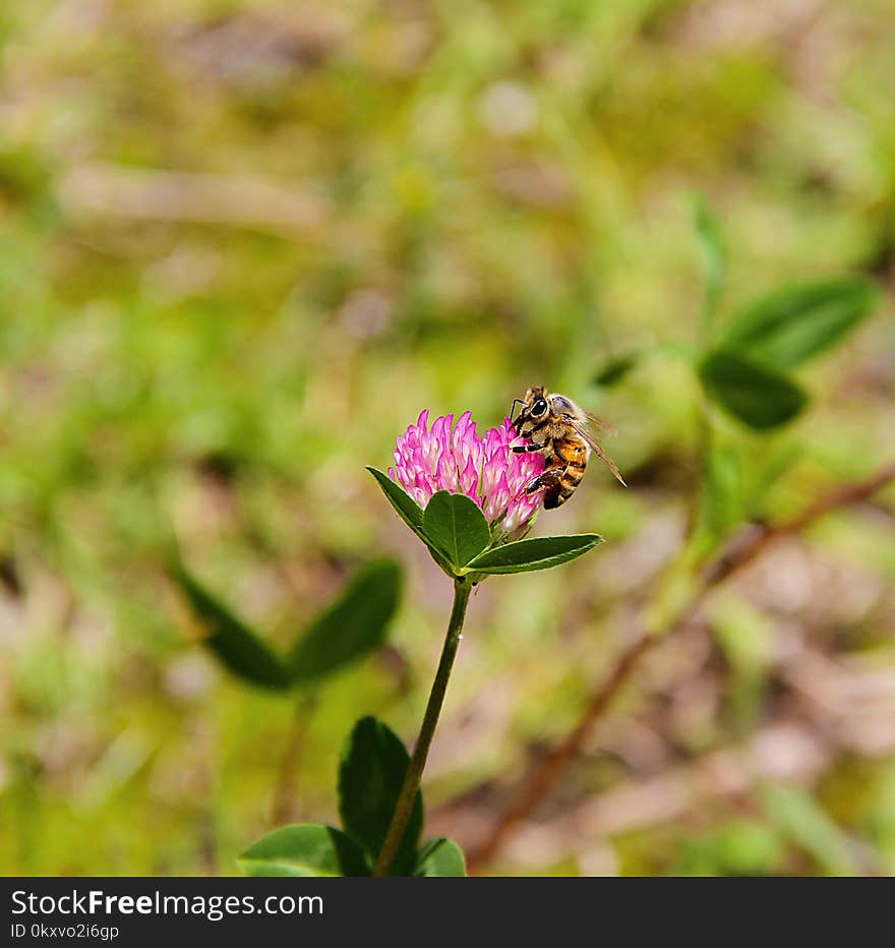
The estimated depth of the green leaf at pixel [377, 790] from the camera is 0.201 m.
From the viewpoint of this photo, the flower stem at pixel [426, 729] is 0.177 m away.
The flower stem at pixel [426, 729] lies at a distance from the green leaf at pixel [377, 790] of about 0.027 m.
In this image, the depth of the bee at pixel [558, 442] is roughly 0.218 m.
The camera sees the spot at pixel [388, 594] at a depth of 0.231 m.
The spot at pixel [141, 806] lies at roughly 0.288 m from the camera.
